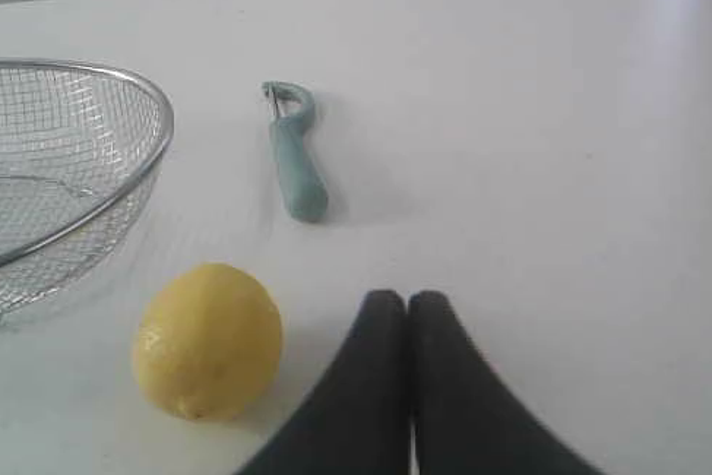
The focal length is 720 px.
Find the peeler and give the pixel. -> x=296, y=155
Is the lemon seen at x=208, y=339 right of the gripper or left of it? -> Left.
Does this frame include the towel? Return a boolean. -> False
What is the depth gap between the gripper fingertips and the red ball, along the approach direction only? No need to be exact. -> No red ball visible.
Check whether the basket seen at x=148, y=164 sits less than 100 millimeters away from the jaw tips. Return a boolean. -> False
